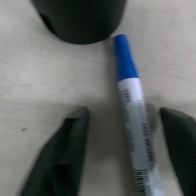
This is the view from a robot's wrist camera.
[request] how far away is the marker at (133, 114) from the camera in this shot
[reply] 92 millimeters
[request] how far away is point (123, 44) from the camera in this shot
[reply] 108 millimeters
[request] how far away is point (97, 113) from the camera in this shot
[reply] 103 millimeters
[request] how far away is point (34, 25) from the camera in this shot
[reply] 120 millimeters
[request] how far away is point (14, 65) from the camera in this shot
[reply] 113 millimeters
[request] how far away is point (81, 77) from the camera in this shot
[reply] 110 millimeters
